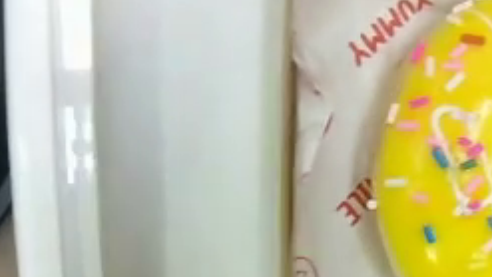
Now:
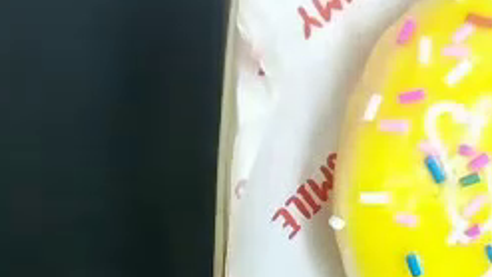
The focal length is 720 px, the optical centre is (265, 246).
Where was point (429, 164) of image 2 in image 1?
moved
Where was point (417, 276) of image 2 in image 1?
moved
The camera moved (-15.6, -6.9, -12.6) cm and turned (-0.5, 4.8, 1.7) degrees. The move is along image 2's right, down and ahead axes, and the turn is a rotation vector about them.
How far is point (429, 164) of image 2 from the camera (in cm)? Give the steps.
Match in image 1: it moved, so can't triangulate
Estimated depth ≈ 11.6 cm
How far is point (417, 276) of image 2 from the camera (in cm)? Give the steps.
Match in image 1: it moved, so can't triangulate
Estimated depth ≈ 12.3 cm
